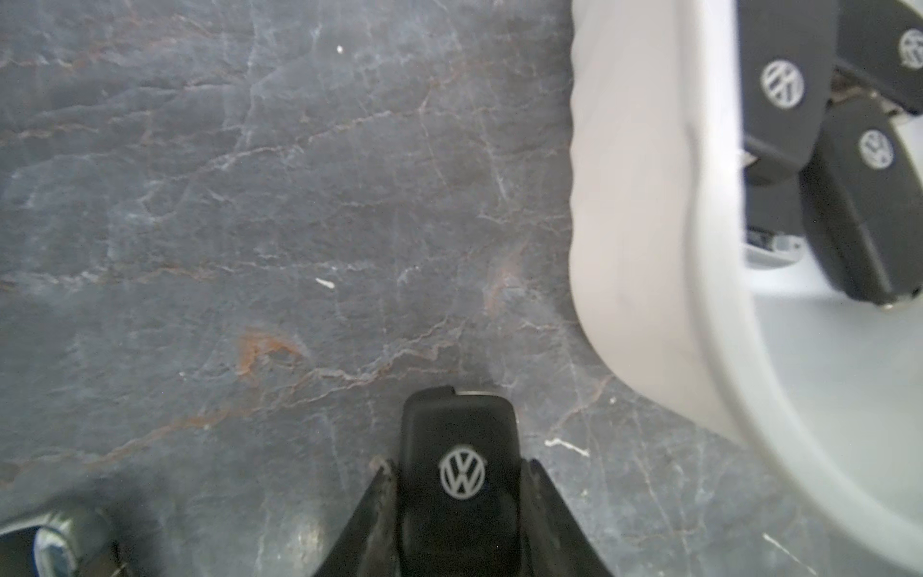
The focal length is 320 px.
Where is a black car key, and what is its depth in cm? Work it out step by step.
Pixel: (459, 437)
Endpoints: (398, 482), (518, 482)
Apparent size = 518 - 398 = 120 px
Actual size ≈ 3.2 cm
Distance from the camera = focal length × actual size / apparent size = 320 × 3.2 / 120 = 8.5 cm
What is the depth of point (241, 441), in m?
0.094
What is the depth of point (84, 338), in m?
0.091
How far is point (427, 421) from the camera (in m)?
0.087
